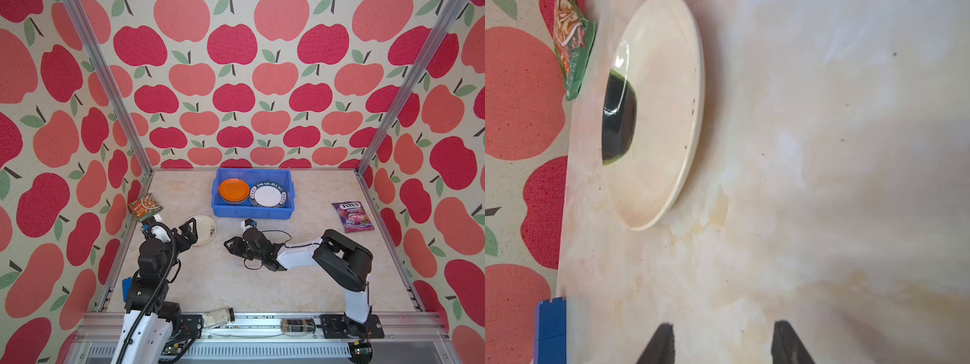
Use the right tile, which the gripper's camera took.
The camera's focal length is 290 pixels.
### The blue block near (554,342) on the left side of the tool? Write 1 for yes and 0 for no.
1

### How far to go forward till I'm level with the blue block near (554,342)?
7.1 inches.

